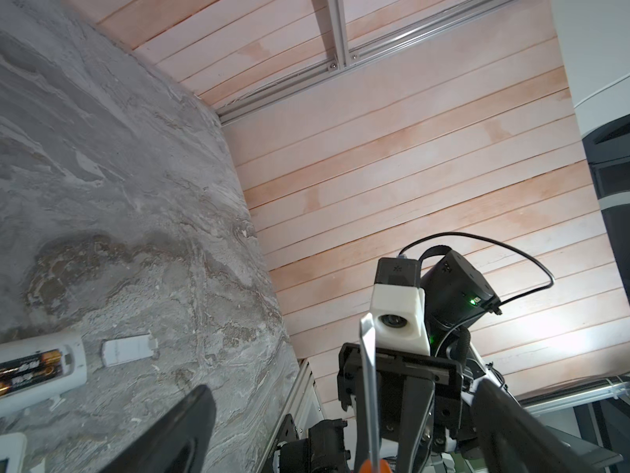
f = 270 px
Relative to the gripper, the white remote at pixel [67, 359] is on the left.
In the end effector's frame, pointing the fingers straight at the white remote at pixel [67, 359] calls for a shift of 239 millimeters to the left and 101 millimeters down.
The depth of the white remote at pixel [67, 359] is 232 millimeters.
